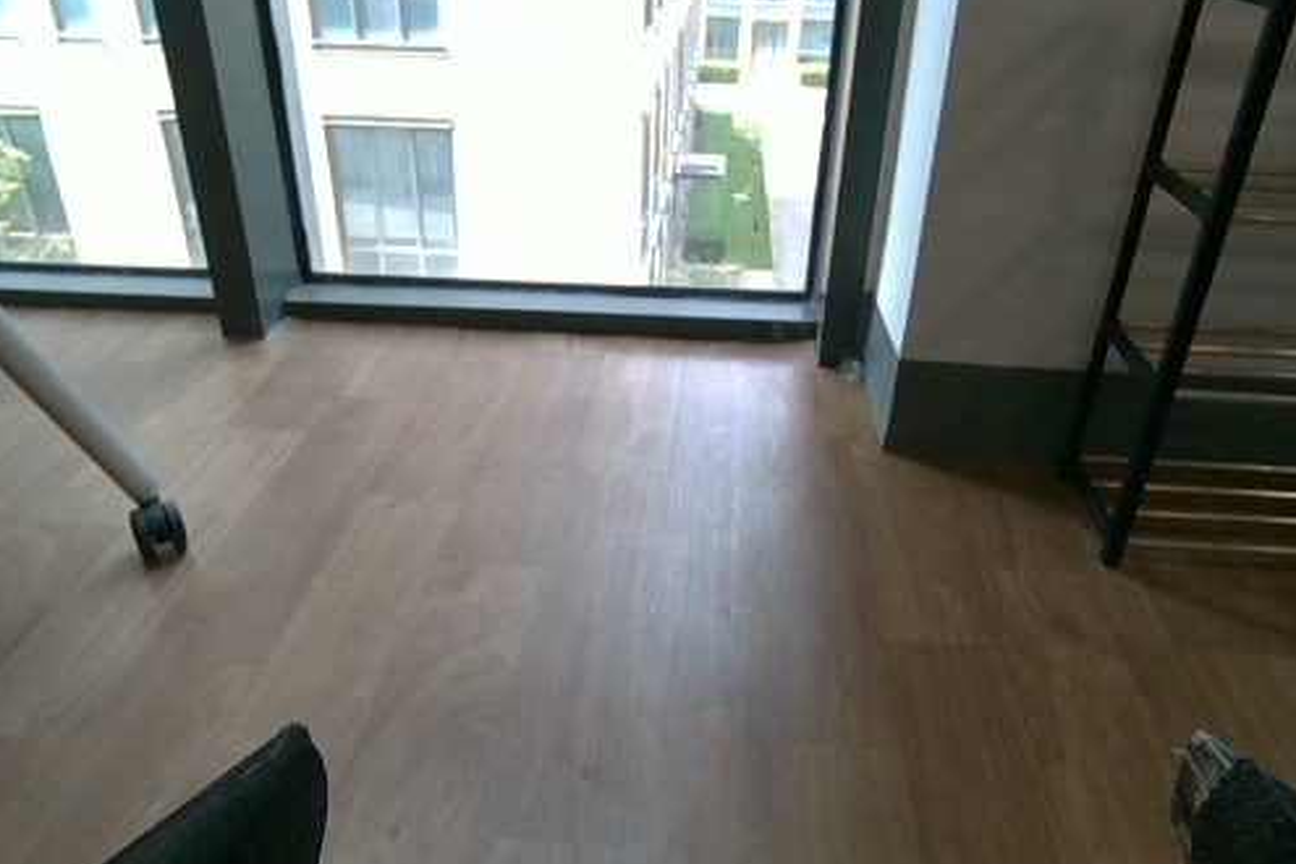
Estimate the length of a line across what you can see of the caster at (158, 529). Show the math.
True span ≈ 6.0 cm
Opposite edges: (149, 500), (169, 560)
Span in the image = √((169 - 149)² + (560 - 500)²) = 63 px
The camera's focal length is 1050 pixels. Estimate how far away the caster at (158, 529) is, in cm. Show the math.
Distance from the camera = focal length × true span / span in the image = 1050 × 6.0 / 63 = 100.0 cm
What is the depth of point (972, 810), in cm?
73.6
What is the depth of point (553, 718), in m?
0.812
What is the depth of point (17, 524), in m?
1.046
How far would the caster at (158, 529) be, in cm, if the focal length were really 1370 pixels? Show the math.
Distance from the camera = focal length × true span / span in the image = 1370 × 6.0 / 63 = 130.5 cm
